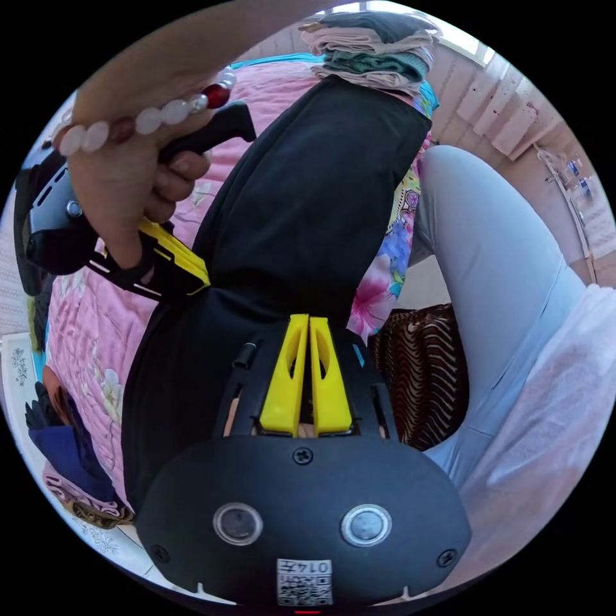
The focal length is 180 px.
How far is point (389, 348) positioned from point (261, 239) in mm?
348

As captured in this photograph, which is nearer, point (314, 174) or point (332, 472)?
point (332, 472)

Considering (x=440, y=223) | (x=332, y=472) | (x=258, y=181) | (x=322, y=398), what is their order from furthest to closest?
(x=440, y=223) > (x=258, y=181) > (x=322, y=398) > (x=332, y=472)

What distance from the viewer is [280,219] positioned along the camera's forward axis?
16.4 centimetres

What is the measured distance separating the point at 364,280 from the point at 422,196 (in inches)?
8.85

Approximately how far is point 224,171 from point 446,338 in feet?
1.319

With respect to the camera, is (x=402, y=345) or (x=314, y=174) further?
(x=402, y=345)

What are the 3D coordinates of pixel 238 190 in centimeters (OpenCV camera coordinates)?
(-8.1, -13.8, 16.5)

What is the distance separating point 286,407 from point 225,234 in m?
0.170

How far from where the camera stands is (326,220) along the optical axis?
0.172 meters

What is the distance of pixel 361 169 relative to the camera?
0.174m

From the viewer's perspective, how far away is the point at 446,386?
218 millimetres

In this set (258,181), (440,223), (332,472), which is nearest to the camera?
(332,472)

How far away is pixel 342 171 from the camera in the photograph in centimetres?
16.9

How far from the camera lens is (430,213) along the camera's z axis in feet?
0.805

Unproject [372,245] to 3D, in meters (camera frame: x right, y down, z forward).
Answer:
(0.069, -0.077, 0.188)

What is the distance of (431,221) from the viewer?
0.250m

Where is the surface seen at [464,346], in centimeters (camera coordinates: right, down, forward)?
(22.5, 4.7, 20.7)

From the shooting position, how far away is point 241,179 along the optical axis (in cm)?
16.4

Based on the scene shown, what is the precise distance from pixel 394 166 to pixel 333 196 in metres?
0.129

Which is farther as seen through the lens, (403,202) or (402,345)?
(402,345)

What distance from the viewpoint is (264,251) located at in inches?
6.33

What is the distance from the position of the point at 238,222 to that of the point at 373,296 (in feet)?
0.576
